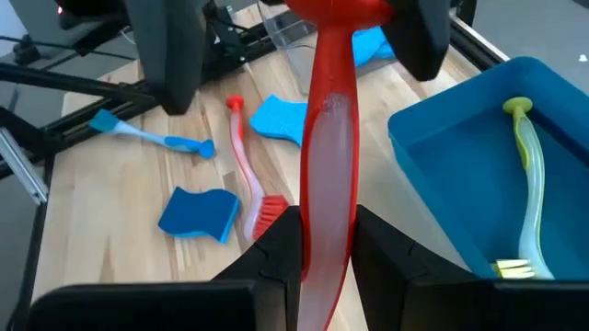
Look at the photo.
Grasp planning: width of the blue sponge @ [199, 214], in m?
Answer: Around 0.059m.
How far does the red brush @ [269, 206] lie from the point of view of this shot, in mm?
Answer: Around 371mm.
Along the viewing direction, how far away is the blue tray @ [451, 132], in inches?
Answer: Around 15.2in.
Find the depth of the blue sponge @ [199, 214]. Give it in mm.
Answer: Around 407mm.
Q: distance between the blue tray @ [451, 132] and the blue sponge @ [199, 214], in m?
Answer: Around 0.353m.
